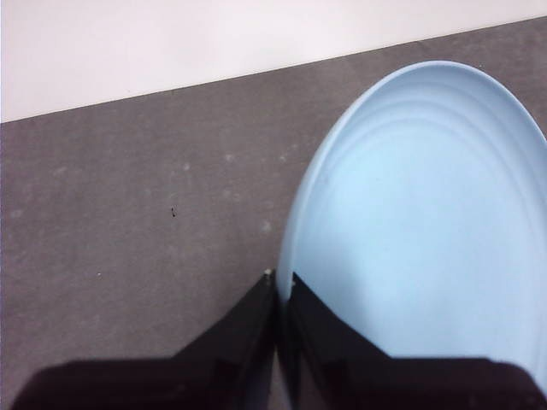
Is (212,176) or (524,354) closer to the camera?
(524,354)

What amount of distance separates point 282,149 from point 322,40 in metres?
0.266

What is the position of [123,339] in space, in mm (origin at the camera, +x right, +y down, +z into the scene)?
(-173, 148, 431)

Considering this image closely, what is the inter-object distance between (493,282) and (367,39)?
0.669 m

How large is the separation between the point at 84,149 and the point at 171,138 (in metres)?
0.140

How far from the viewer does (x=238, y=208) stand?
0.543 metres

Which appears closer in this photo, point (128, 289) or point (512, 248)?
point (512, 248)

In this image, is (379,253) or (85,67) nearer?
(379,253)

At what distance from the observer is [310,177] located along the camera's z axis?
0.433 feet

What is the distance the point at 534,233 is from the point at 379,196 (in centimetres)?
10.9

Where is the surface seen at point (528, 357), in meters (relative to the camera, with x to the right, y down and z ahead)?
(0.135, 0.082, 0.210)

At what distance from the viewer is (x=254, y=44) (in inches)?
27.72

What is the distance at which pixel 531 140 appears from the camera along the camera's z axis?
0.207 metres

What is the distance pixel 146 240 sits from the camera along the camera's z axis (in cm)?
51.5

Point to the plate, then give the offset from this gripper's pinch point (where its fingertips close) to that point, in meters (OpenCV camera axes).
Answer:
(427, 221), offset (0.071, -0.019, 0.055)

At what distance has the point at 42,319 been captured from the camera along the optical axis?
449mm

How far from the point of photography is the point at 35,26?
58.5 centimetres

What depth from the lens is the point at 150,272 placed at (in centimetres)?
48.4
